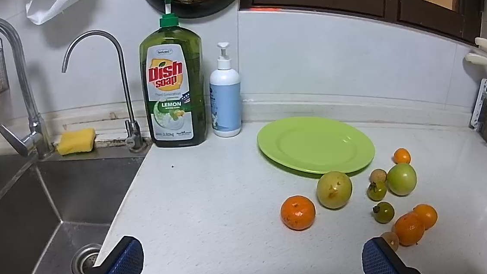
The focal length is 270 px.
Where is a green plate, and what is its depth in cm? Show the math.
Location: (314, 145)
Edge pixels: (257, 136), (374, 154)
Size in the image = sqrt((374 - 257)**2 + (154 - 136)**2) = 118 px
Physical size ~ 21.6 cm
Distance = focal length * physical size / size in the image = 270 * 21.6 / 118 = 49.4 cm
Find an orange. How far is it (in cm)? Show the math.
Location: (298, 212)
Edge pixels: (280, 212), (315, 212)
Size in the image = 315 - 280 = 35 px
Physical size ~ 4.2 cm
Distance = focal length * physical size / size in the image = 270 * 4.2 / 35 = 32.4 cm
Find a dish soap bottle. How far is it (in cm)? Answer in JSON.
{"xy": [170, 53], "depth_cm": 40.1}
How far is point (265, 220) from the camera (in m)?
0.334
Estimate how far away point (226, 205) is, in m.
0.359
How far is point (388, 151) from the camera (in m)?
0.491
